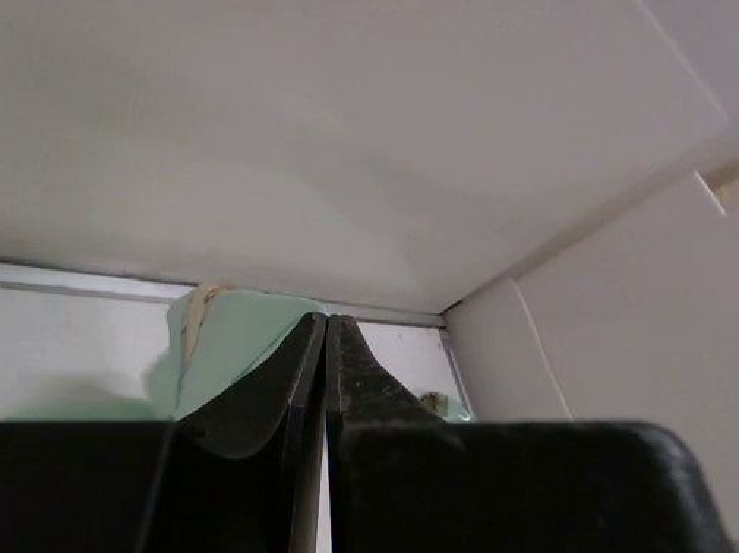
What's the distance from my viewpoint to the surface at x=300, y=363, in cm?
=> Looks like 10.5 cm.
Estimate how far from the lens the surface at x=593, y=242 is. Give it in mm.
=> That's 941 mm.
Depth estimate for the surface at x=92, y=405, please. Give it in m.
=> Around 0.564 m.
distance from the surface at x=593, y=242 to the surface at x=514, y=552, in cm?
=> That's roughly 98.0 cm.
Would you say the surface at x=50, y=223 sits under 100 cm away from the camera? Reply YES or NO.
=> YES
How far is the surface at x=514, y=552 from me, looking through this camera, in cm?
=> The camera is 3.0 cm from the surface at x=514, y=552.
